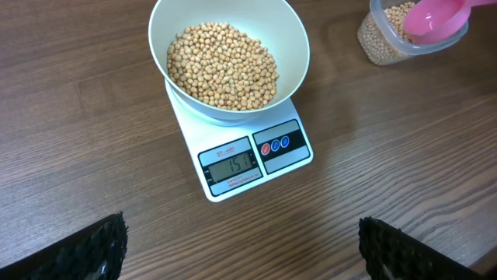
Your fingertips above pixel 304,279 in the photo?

Yes.

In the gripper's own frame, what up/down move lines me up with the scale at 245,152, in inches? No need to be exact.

Down: 3 in.

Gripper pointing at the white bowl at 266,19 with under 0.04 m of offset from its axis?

No.

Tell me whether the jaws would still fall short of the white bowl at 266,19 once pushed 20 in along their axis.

No.

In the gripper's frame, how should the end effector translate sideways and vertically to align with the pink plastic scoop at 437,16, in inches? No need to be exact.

Right: 10 in / up: 3 in.

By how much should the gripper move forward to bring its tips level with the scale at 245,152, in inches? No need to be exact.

8 in.

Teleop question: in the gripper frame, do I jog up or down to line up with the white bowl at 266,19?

Up.

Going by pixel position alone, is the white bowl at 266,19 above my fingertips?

Yes.

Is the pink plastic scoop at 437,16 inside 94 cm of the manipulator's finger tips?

Yes.

